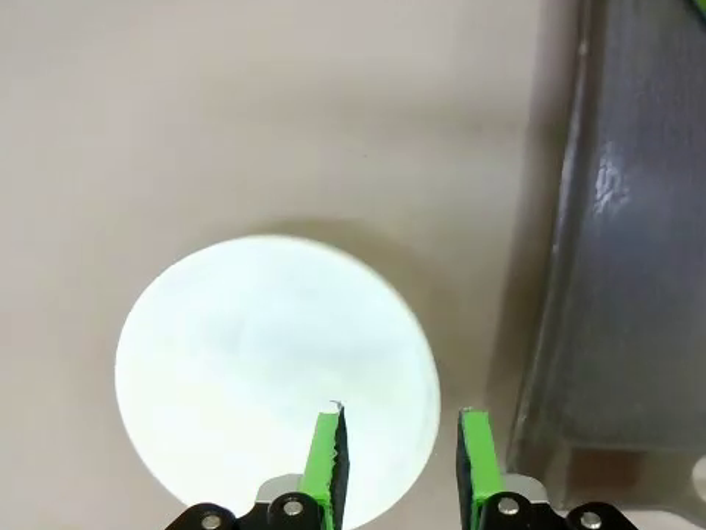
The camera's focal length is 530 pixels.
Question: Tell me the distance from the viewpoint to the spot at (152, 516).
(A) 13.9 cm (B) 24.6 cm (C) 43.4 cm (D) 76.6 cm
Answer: B

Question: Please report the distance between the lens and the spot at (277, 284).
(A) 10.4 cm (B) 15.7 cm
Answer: B

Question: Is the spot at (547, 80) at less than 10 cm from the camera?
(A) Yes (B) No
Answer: B

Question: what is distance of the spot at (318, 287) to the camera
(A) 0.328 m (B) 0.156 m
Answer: B

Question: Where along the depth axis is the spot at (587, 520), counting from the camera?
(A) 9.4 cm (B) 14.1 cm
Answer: A

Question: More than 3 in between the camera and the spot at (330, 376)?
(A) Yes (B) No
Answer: A

